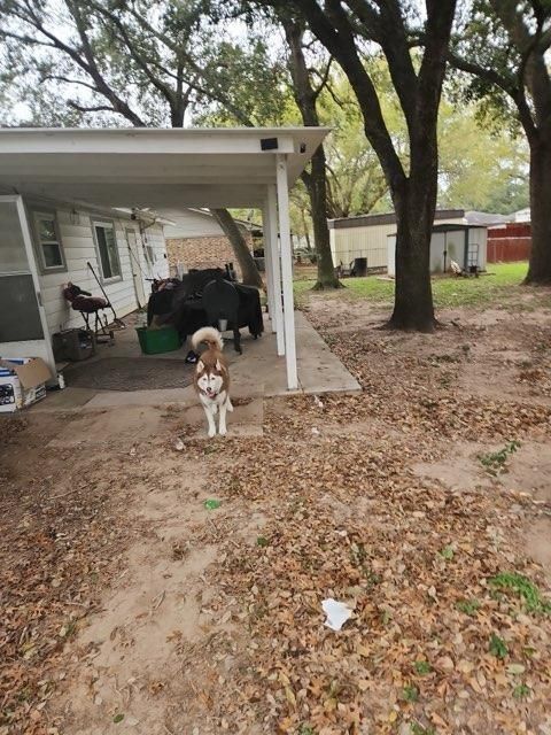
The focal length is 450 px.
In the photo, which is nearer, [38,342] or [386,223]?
[38,342]

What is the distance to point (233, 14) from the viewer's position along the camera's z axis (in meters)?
8.73

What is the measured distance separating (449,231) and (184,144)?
598 inches

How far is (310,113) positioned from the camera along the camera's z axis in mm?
13672

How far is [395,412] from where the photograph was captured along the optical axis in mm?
4609

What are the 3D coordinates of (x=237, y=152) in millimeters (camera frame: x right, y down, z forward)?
(-364, -2036, 4246)

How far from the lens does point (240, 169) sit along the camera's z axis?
5.16 meters

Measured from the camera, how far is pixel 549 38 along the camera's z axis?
1017 cm

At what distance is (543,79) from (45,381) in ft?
45.2

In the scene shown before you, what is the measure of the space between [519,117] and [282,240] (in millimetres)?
11678

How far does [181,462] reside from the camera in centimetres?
379

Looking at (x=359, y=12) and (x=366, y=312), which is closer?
(x=359, y=12)

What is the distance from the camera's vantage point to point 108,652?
204 cm

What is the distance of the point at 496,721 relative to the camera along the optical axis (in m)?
1.65

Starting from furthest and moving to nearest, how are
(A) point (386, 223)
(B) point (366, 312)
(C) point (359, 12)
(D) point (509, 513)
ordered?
(A) point (386, 223), (B) point (366, 312), (C) point (359, 12), (D) point (509, 513)

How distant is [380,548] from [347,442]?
55.8 inches

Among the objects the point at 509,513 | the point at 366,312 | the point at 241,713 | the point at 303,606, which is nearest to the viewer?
the point at 241,713

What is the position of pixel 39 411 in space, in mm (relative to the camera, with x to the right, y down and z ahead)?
(-2704, 507, 5145)

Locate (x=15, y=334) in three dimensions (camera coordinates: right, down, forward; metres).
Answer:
(-3.35, -0.42, 5.79)

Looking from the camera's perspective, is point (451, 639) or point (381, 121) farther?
point (381, 121)

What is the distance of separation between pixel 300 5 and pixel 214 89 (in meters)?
6.29

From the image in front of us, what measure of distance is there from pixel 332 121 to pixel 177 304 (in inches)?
605

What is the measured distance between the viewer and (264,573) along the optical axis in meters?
2.47
